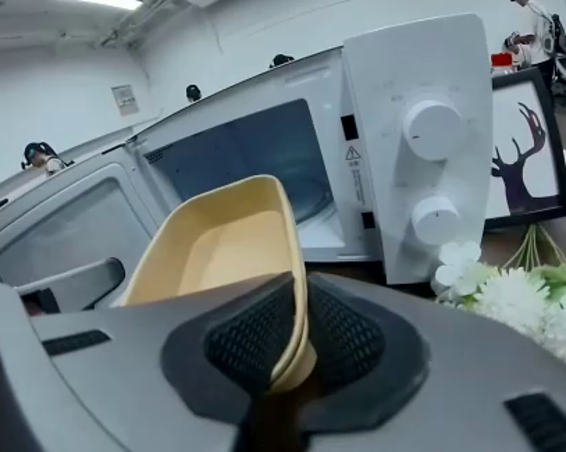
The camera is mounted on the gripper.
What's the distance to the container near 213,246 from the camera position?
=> 0.192m
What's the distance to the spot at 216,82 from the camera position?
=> 3.170m
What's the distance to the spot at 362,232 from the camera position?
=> 0.234m
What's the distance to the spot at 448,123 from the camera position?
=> 0.094m
